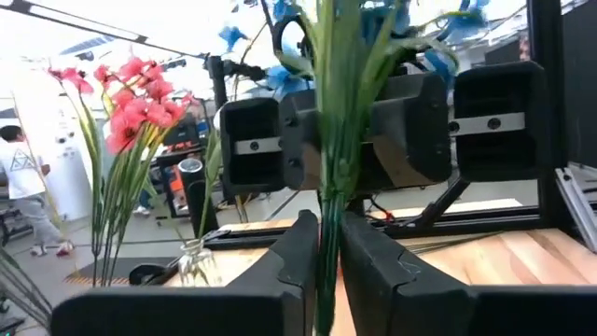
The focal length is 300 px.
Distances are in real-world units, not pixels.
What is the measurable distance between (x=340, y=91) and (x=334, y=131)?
0.047 feet

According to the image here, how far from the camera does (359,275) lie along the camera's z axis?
3.23 inches

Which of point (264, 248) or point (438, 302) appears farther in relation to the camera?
point (264, 248)

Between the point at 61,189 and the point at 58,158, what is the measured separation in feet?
1.61

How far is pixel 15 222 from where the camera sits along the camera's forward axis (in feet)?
12.71

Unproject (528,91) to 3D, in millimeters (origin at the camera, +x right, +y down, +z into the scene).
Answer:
(120, -42, 158)

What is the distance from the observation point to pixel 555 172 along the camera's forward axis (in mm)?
512

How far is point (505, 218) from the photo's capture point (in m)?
0.57

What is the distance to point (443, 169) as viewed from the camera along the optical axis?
150 mm

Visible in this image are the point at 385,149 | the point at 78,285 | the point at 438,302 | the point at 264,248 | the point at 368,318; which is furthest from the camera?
the point at 78,285

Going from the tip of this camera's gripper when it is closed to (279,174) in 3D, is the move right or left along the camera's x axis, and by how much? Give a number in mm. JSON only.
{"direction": "left", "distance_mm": 25}

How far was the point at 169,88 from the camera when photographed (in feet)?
1.07

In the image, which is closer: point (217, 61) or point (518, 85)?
point (518, 85)

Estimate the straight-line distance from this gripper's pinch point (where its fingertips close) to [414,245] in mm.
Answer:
510

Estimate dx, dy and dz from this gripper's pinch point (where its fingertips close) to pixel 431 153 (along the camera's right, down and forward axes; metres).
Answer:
(0.052, -0.027, 0.034)

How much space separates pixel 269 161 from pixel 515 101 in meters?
0.15

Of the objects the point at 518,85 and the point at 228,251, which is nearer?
the point at 518,85

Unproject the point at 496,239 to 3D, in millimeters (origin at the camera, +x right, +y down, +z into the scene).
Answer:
(347, 121, 531)

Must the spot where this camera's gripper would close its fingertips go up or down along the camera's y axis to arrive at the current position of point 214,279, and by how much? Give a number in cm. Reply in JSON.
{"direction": "down", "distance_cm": 15.0}

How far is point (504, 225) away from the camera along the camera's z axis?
1.820 feet

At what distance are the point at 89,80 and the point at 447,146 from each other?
32.1 centimetres

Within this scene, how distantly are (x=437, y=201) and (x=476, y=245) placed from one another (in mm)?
104

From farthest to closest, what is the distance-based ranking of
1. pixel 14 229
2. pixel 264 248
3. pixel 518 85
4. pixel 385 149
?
pixel 14 229 → pixel 264 248 → pixel 518 85 → pixel 385 149

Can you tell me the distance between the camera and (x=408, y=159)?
0.13 m

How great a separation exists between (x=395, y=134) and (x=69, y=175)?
233.08 inches

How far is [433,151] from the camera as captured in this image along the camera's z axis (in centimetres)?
14.4

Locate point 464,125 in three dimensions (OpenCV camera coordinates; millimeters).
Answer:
(90, -25, 167)
